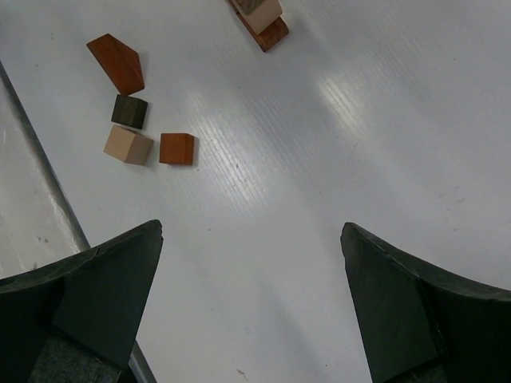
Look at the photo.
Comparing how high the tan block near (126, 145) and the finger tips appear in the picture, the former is higher.
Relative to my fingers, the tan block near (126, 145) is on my left.
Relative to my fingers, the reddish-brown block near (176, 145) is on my left.
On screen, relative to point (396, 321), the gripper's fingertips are higher.
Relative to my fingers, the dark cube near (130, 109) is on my left.
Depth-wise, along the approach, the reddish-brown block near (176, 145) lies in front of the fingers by 0.146 m.
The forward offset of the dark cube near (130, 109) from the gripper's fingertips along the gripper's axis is 0.187 m.
